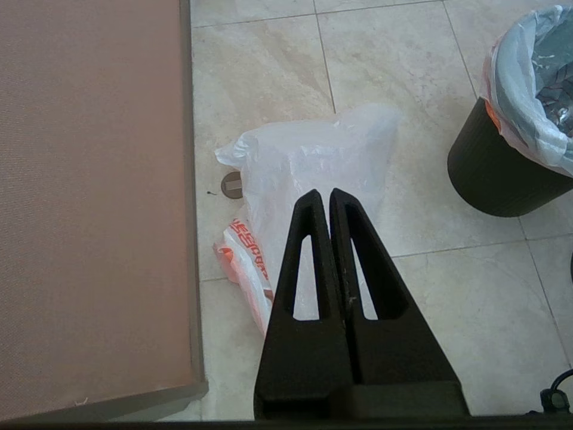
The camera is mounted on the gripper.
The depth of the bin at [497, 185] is 0.635 metres.
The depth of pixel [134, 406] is 0.406 metres.
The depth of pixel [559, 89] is 0.639 metres.
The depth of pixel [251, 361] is 0.643 metres.
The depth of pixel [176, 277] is 0.576 metres.
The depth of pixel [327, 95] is 0.854 metres.
